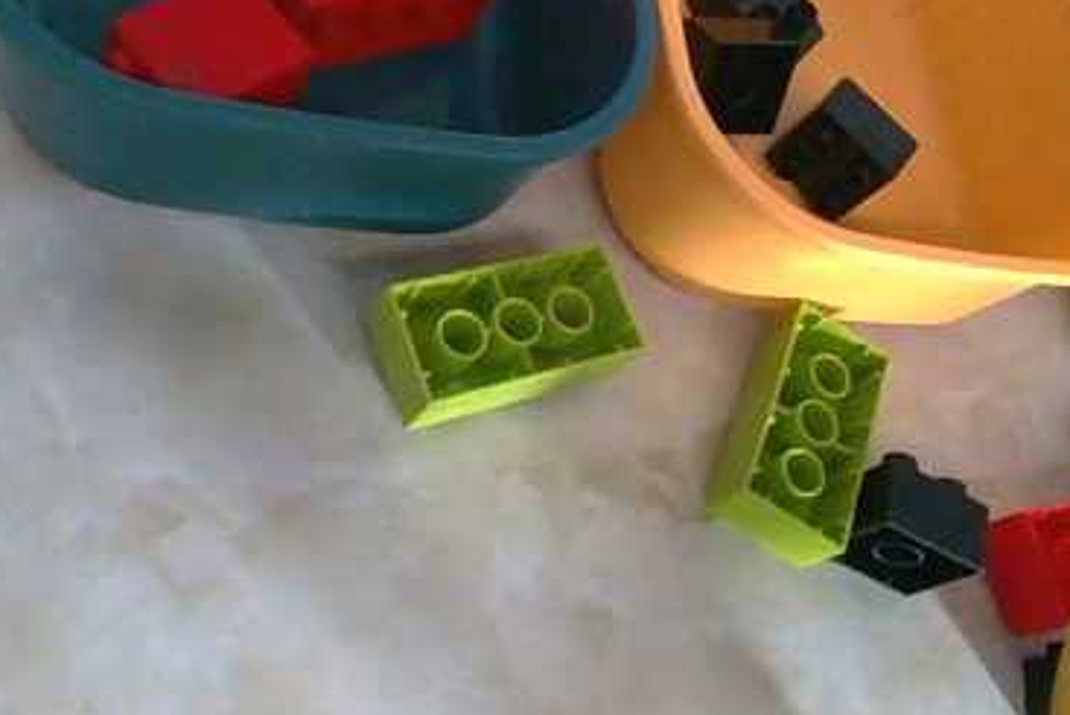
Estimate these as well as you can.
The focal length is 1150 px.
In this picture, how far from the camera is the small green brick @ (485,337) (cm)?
approx. 28.3 cm
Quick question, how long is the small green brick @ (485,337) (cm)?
approx. 6.7 cm
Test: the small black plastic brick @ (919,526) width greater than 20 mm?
yes
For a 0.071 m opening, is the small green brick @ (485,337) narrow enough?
yes
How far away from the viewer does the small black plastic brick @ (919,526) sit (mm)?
approx. 291 mm
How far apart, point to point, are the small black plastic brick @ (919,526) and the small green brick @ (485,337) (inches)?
approx. 4.8 in
